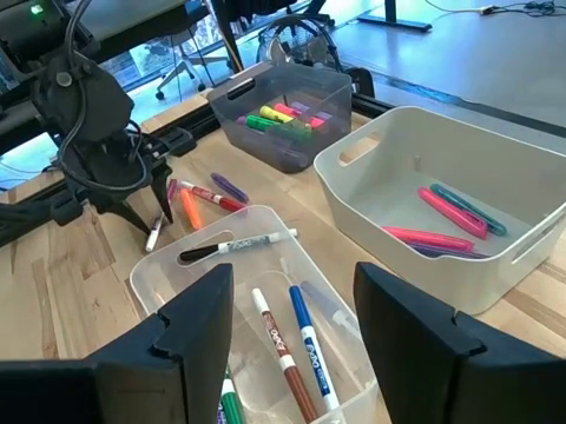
how far away is the surface at (479,44) from the camera in this shot
In metres, please. Leave out the unit.
=> 2.552
how far away is the surface at (258,161) from the camera in this shot
In metres, please. Leave out the unit.
=> 0.554
how far away is the surface at (248,38) from the camera in this shot
In metres, please. Leave out the unit.
=> 2.840
how far away is the surface at (449,144) from the camera in this shot
In metres, please. Leave out the unit.
=> 0.397
how far away is the surface at (372,335) from the camera in this shot
In metres, please. Leave out the unit.
=> 0.093
